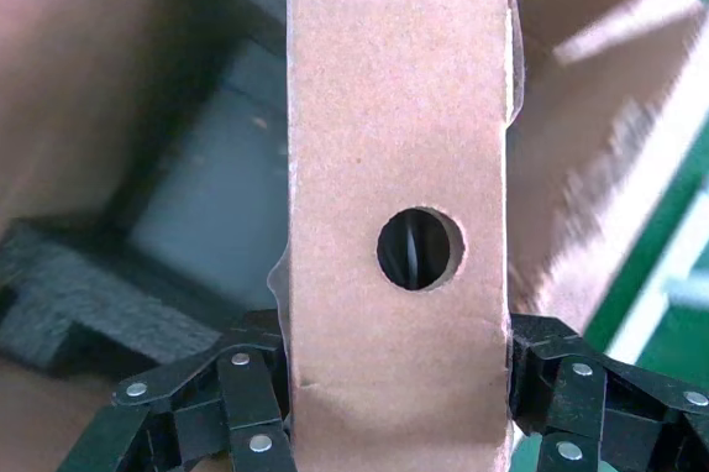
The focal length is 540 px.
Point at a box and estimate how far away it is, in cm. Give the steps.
Location: (402, 162)
Opposite edges: (288, 252), (505, 256)
Span in the image = sqrt((505 - 288)^2 + (256 - 252)^2) = 217 px
Physical span: about 4.9 cm
Depth = focal length * physical span / span in the image = 540 * 4.9 / 217 = 12.2 cm
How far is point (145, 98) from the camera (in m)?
0.442
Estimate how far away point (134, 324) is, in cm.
39.0
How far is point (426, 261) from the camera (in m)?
0.124
